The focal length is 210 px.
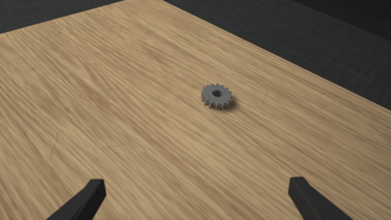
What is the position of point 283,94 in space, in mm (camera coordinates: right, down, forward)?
(91, -15, 217)

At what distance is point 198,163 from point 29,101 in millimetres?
148

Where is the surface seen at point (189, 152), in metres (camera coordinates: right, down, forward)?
(-0.004, 0.032, 0.160)

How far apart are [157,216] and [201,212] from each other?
0.03 m

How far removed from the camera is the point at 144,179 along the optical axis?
14.1 cm

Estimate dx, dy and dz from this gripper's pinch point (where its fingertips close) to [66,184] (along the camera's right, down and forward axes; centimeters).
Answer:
(-8.3, 1.0, 3.0)

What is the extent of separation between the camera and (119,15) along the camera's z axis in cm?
29.1

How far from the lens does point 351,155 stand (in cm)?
17.5

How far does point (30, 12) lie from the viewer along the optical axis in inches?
10.63

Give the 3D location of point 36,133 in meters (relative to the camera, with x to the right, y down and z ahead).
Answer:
(-0.117, 0.017, 0.155)

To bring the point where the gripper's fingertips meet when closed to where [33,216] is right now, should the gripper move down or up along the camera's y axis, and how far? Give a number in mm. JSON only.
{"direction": "down", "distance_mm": 23}

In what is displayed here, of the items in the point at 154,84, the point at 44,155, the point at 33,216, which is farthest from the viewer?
the point at 154,84

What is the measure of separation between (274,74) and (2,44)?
0.963 ft

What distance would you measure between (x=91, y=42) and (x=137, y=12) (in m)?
0.10

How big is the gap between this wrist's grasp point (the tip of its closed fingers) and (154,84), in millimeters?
126

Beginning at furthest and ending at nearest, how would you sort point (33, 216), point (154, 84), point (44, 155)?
point (154, 84), point (44, 155), point (33, 216)

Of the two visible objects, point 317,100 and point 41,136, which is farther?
point 317,100

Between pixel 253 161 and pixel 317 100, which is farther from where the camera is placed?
pixel 317 100

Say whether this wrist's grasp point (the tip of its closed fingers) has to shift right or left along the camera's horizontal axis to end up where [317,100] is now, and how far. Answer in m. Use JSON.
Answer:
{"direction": "right", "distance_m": 0.126}

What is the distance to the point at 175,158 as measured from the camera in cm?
15.4

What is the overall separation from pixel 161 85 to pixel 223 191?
0.11m

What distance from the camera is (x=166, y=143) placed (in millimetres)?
162

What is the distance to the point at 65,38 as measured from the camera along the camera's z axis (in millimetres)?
240

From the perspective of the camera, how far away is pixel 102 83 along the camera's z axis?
19.8cm

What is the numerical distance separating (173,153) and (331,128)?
0.480 ft

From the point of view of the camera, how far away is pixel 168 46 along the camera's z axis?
0.25m

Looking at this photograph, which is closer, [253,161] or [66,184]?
[66,184]
